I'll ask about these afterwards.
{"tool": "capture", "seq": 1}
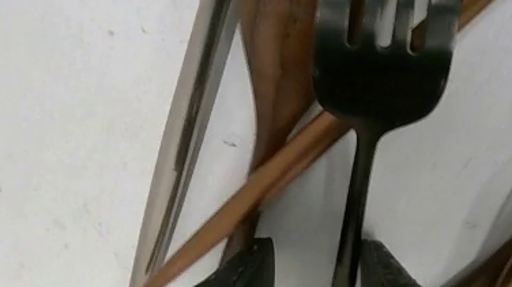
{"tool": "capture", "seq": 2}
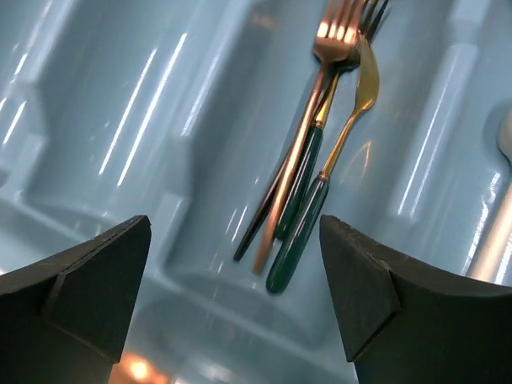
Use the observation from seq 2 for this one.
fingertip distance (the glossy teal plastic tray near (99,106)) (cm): 16.6
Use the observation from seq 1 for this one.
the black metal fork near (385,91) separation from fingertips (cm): 5.5
